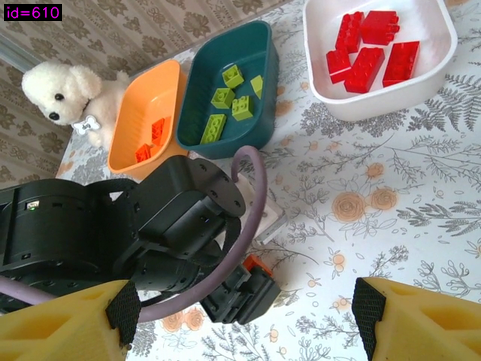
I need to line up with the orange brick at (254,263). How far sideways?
0.013 metres to the right
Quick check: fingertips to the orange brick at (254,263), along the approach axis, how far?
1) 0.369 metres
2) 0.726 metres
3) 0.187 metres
3
